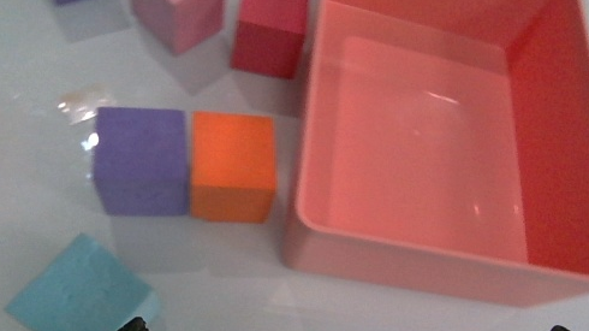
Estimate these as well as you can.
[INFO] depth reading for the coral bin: 18.0 inches
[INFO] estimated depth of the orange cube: 13.5 inches
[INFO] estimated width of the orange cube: 2.3 inches
